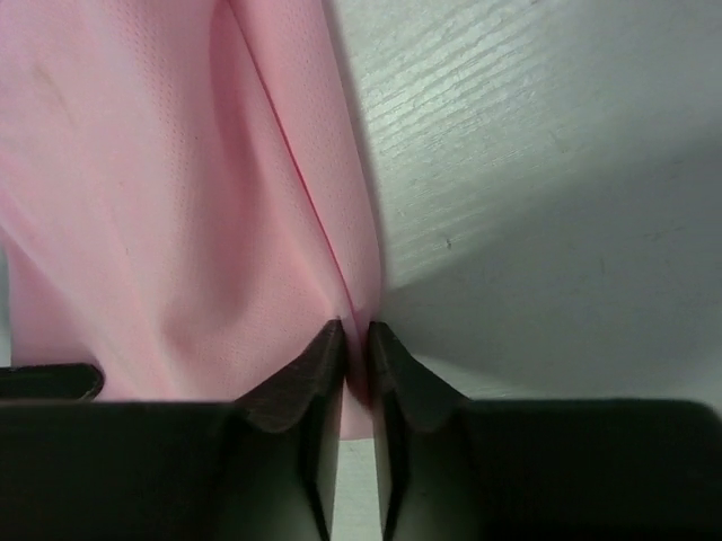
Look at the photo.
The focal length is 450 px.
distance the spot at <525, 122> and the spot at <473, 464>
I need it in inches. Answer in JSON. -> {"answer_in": 4}
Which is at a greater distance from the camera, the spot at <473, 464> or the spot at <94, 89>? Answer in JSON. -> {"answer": "spot at <94, 89>"}
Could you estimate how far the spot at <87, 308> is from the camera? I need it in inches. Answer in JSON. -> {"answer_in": 7}
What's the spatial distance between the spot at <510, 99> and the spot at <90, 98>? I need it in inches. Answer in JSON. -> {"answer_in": 5}
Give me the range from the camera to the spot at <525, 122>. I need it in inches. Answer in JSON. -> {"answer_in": 4}
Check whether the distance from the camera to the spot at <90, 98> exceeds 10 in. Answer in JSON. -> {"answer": false}
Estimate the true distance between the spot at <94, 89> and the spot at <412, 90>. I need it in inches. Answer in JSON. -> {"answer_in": 4}
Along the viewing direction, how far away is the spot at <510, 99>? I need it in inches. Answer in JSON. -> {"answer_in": 4}
